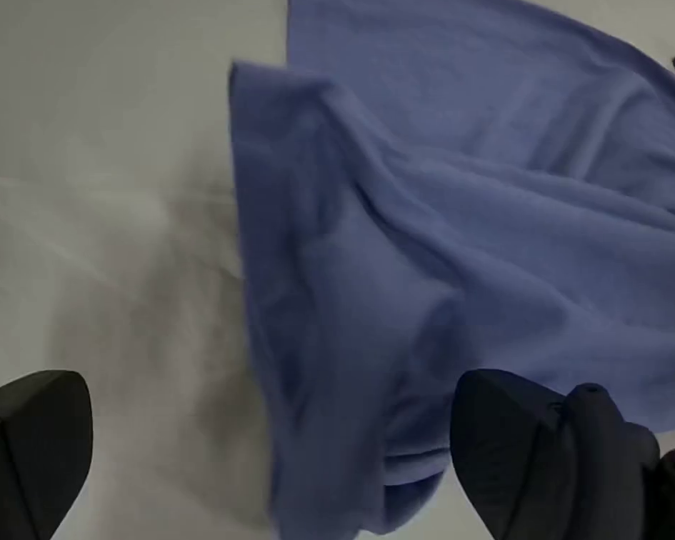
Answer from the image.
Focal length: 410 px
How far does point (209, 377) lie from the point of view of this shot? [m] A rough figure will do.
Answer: 0.15 m
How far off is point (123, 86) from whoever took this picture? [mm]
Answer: 175 mm
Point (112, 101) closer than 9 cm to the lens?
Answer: no
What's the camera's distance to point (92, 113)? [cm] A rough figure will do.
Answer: 17 cm
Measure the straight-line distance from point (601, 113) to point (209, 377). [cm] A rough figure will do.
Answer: 30 cm
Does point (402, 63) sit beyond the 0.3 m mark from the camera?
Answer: no
